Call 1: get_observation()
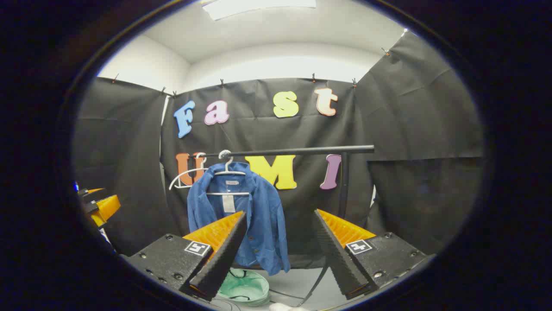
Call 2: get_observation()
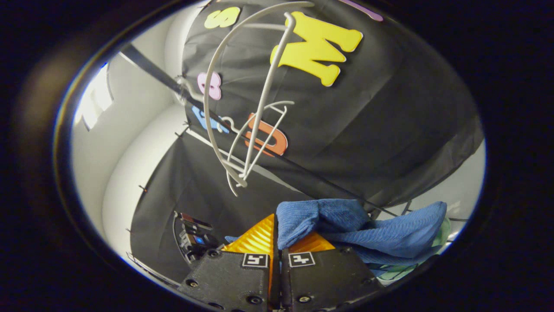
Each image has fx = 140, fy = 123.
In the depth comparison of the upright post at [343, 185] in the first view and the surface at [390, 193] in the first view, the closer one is the upright post at [343, 185] in the first view.
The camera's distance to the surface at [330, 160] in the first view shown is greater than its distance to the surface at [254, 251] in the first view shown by forty centimetres.
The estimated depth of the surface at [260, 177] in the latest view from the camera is ninety centimetres.
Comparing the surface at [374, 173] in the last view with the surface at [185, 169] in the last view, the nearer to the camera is the surface at [374, 173] in the last view.
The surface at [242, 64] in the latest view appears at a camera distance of forty-nine centimetres.
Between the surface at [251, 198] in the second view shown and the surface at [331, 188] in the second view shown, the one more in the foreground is the surface at [331, 188] in the second view shown.
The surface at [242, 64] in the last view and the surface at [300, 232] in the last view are seventy-two centimetres apart.
